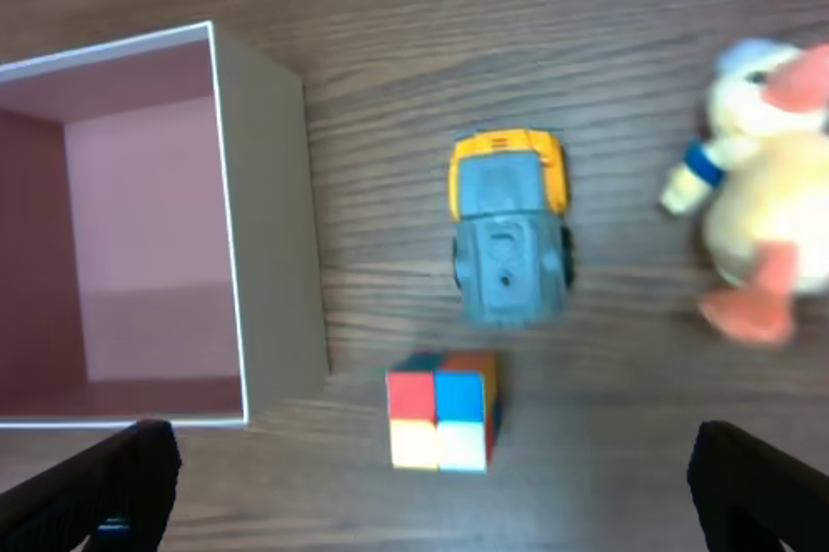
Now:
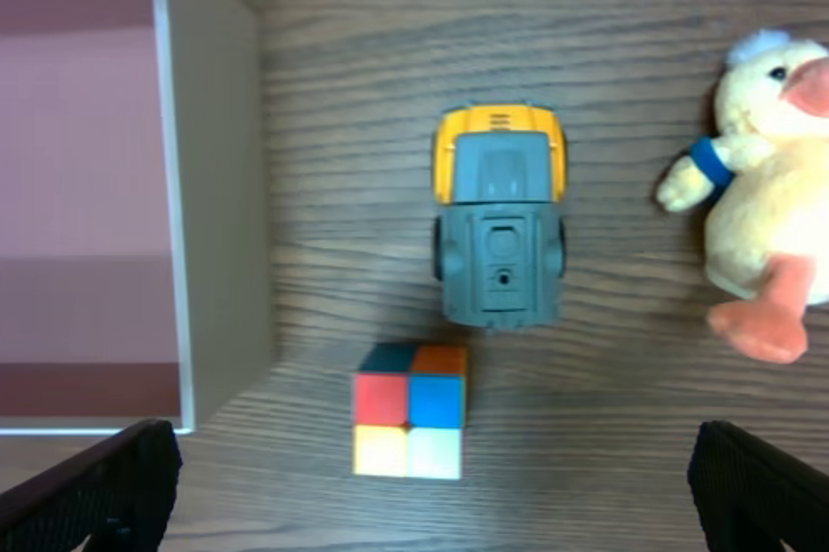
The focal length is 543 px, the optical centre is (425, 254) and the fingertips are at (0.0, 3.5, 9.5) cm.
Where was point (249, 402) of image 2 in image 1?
[308, 409]
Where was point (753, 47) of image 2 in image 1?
[735, 56]
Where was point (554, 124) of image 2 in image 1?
[552, 143]
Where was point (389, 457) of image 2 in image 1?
[421, 450]
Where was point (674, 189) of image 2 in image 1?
[672, 192]
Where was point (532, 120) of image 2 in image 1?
[529, 141]
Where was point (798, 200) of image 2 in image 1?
[778, 191]
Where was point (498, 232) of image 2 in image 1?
[498, 240]
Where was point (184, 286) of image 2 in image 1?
[239, 296]
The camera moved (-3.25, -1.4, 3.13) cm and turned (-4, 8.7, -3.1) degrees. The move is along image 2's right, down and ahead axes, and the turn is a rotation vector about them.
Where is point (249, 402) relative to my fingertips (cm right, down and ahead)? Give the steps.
Match in image 1: (308, 409)
Lens distortion: small
With the camera's turn undone = (308, 409) rotated by (4, -8.7, 3.1) degrees = (213, 366)
Shift in x = 213 - 249 = -36 px
Pixels from centre = 213 - 425 = -212 px
Depth = (focal length × move right - pixels from centre × move ahead) / shift = (543 × (-3.25) - (-212) × 3.13) / (-36) = (-1764.75 - (-663.56)) / (-36) = -1101.19 / (-36) = 30.6 cm
Right of the camera = (x - centre x) × depth / focal length = (249 - 425) × 30.6 / 543 = -9.9 cm
Down from the camera = (y - centre y) × depth / focal length = (402 - 254) × 30.6 / 543 = 8.3 cm
From the fingertips = (right, down, depth) - fingertips = (-9.9, 8.3, 30.6) - (0.0, 3.5, 9.5) = (-9.9, 4.8, 21.1) cm
Between the fingers? no
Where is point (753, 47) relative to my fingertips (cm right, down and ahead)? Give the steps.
Match in image 1: (735, 56)
Lens distortion: small
With the camera's turn undone = (735, 56) rotated by (4, -8.7, 3.1) degrees = (651, 42)
Shift in x = 651 - 753 = -102 px
Pixels from centre = 651 - 425 = 226 px
Depth = (focal length × move right - pixels from centre × move ahead) / shift = (543 × (-3.25) - 226 × 3.13) / (-102) = (-1764.75 - 707.38) / (-102) = -2472.13 / (-102) = 24.2 cm
Right of the camera ≈ 14.8 cm
Down from the camera ≈ -9.3 cm
From the fingertips = (right, down, depth) - fingertips = (14.8, -9.3, 24.2) - (0.0, 3.5, 9.5) = (14.8, -12.8, 14.7) cm
Between the fingers? no
